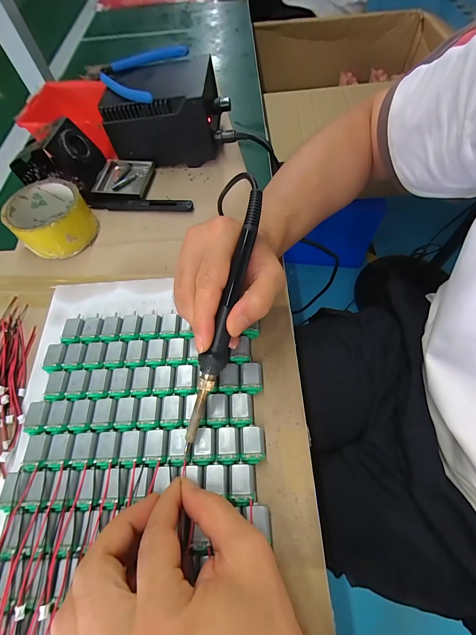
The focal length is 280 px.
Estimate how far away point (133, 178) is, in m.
0.381
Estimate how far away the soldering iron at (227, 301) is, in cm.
21.5
